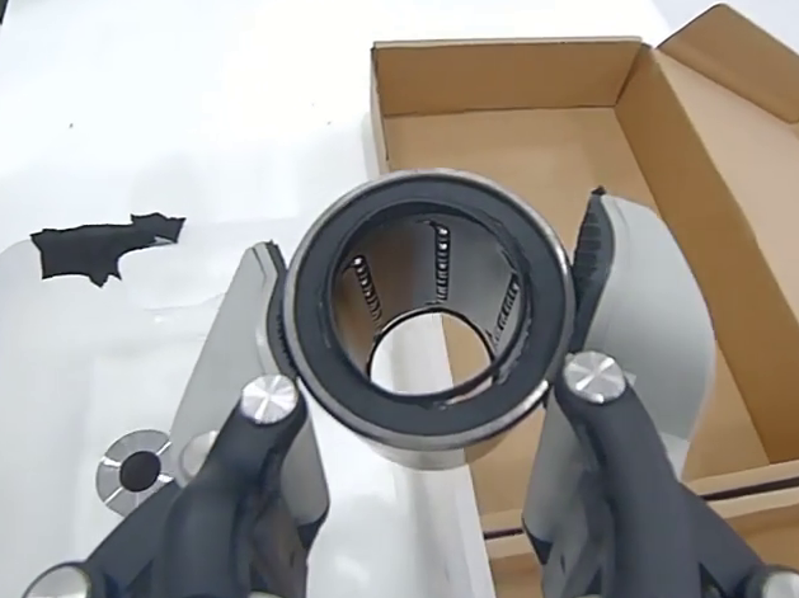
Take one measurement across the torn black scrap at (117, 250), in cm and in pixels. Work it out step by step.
Physical size ~ 6.2 cm
Endpoints: (41, 262), (175, 242)
Size in the image = sqrt((175 - 41)**2 + (262 - 242)**2) = 135 px
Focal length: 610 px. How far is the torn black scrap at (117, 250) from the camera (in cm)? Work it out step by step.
Depth = focal length * physical size / size in the image = 610 * 6.2 / 135 = 28.0 cm
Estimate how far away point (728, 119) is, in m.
0.45
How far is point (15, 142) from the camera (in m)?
0.43
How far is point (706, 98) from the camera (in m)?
0.46
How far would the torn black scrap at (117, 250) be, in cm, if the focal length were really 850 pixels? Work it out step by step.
Depth = focal length * physical size / size in the image = 850 * 6.2 / 135 = 39.0 cm
